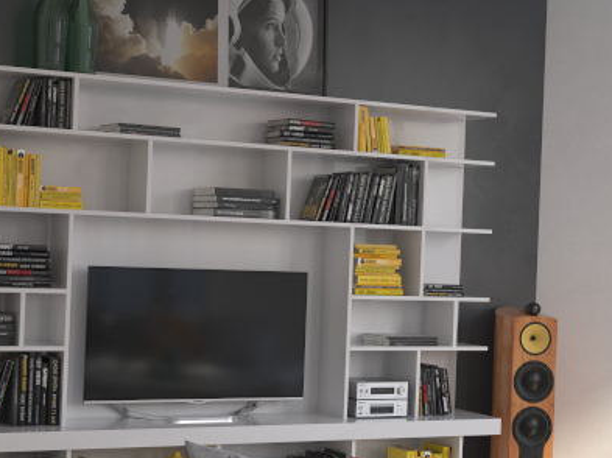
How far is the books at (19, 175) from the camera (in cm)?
608.6
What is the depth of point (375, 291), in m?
6.93
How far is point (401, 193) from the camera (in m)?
6.95
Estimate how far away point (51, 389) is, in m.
6.15
